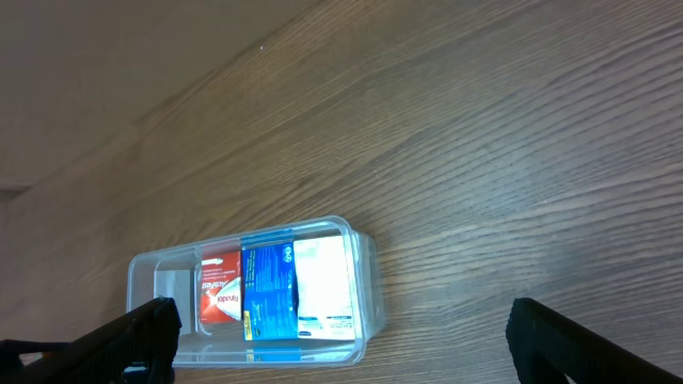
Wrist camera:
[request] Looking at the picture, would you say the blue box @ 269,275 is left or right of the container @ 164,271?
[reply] Right.
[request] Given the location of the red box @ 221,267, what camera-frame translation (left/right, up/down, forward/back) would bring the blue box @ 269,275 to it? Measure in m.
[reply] 0.073 m to the left, 0.001 m up, 0.041 m forward.
